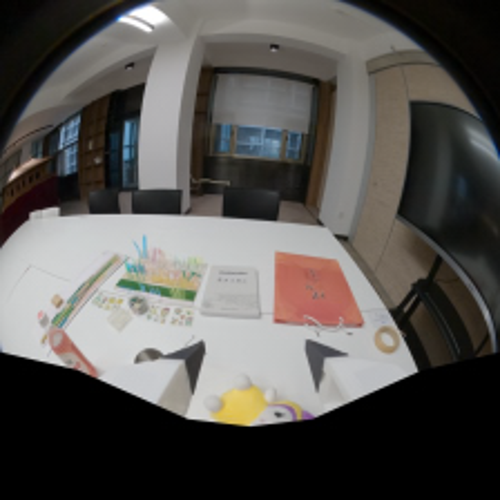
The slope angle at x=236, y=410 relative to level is 15°.
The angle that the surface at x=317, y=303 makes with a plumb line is 90°.
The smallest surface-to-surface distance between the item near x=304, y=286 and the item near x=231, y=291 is 0.044 meters.
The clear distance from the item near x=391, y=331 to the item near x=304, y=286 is 0.053 meters.
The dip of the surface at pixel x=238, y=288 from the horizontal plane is 1°.
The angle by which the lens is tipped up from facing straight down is 60°.
